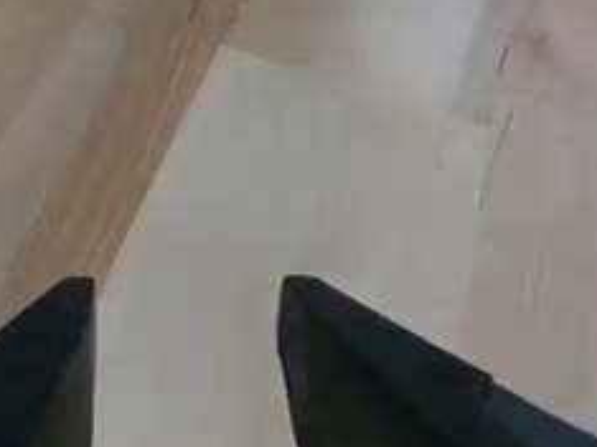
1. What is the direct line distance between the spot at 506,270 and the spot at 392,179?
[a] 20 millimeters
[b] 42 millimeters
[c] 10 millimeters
b
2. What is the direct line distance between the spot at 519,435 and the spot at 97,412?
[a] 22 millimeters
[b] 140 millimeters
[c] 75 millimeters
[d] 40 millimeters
b
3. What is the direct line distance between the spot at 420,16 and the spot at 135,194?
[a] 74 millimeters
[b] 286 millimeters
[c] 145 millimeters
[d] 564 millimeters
c
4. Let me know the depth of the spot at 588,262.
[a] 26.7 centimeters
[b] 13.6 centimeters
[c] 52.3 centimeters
a
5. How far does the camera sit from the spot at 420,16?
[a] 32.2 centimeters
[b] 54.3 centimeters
a
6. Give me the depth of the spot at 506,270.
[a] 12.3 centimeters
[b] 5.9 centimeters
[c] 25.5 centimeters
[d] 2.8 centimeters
c
